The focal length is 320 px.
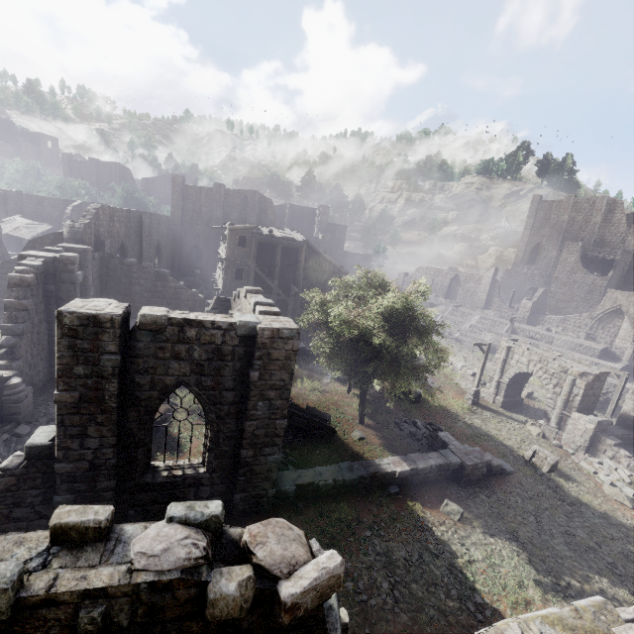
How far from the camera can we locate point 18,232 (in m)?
33.7

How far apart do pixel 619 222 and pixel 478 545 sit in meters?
58.2

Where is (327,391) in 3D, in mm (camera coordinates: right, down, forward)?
(696, 5006, 21219)

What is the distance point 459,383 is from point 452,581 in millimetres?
18716

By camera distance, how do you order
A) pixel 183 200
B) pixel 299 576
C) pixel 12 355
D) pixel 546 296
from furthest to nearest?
pixel 546 296
pixel 183 200
pixel 12 355
pixel 299 576

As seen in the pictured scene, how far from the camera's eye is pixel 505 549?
11281mm

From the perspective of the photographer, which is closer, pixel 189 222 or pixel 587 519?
pixel 587 519

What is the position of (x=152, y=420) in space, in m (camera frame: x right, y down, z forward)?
(-4.83, 3.03, 9.28)

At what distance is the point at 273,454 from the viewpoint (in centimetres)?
1034

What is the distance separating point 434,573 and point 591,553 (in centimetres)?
688

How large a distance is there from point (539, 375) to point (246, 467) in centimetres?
2063

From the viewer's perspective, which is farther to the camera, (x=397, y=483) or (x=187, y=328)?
(x=397, y=483)

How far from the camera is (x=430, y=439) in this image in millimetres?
16578

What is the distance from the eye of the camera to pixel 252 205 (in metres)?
40.6

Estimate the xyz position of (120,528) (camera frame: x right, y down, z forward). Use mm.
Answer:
(-1946, 2093, 3137)

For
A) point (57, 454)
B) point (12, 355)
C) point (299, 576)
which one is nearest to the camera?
point (299, 576)

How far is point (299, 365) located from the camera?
961 inches

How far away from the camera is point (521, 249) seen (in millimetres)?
57594

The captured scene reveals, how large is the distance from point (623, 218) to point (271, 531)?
216ft

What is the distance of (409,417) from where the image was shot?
1975 centimetres

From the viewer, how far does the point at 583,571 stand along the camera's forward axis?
11.0 meters

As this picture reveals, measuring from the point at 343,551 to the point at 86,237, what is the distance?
24016 millimetres

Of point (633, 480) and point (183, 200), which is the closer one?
point (633, 480)
